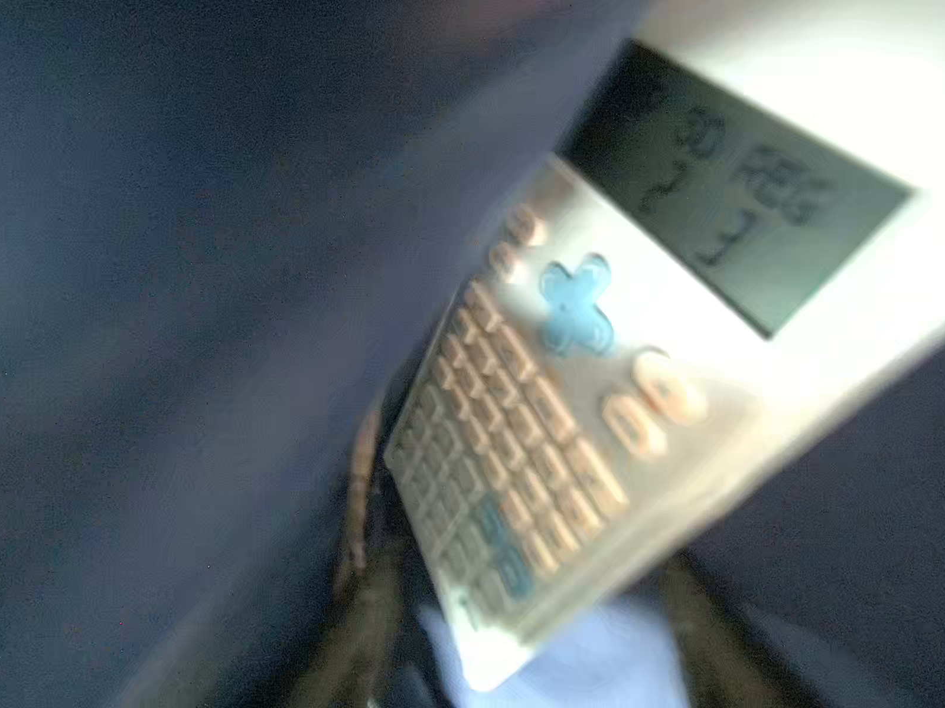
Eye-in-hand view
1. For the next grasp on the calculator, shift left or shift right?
right
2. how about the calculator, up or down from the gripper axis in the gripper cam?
up
